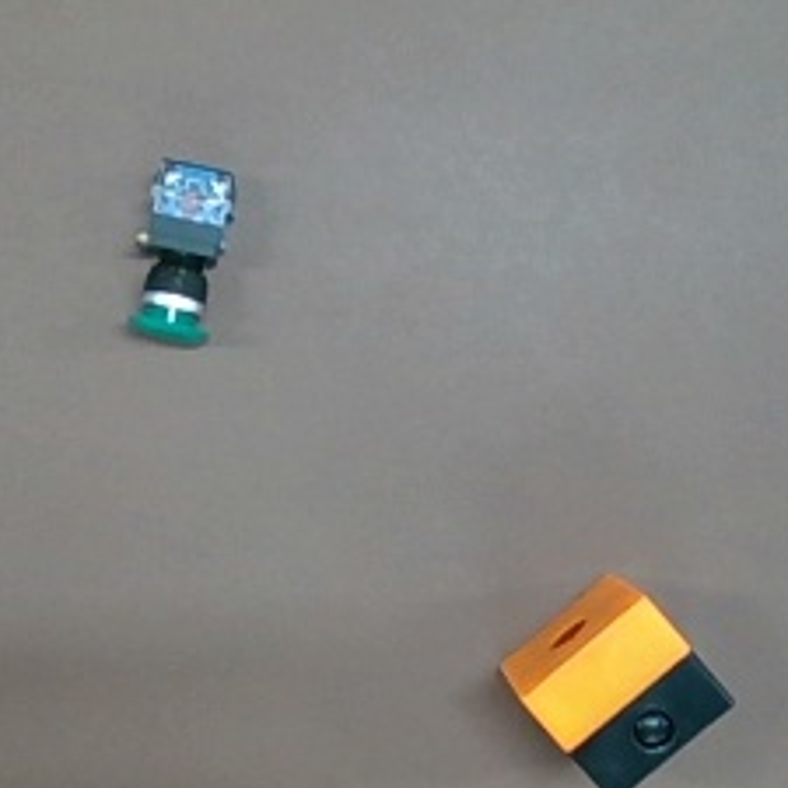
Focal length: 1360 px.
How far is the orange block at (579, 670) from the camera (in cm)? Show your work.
Physical span ~ 7.2 cm
Edges: (530, 712), (656, 607)
Span in pixels = sqrt((656 - 530)**2 + (712 - 607)**2) = 164 px
Distance = focal length * physical span / span in pixels = 1360 * 7.2 / 164 = 59.7 cm
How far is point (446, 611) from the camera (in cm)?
66.9
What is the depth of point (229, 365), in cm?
65.3
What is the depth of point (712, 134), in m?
0.631
